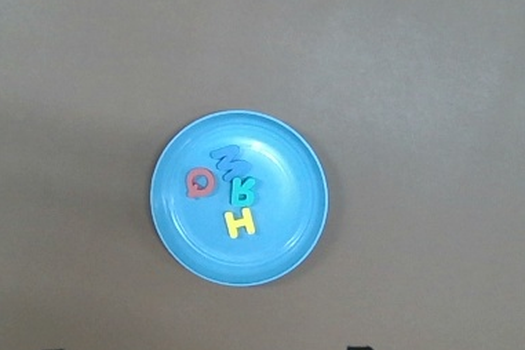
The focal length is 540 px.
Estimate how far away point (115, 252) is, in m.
0.633
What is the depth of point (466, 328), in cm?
61.2
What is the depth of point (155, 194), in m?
0.603
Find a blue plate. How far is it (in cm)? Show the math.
Location: (276, 245)
Edges: (176, 135), (303, 261)
Size in the image = sqrt((303 - 176)^2 + (261 - 135)^2) = 179 px
True size: about 20.0 cm
Distance from the camera = focal length * true size / size in the image = 540 * 20.0 / 179 = 60.3 cm
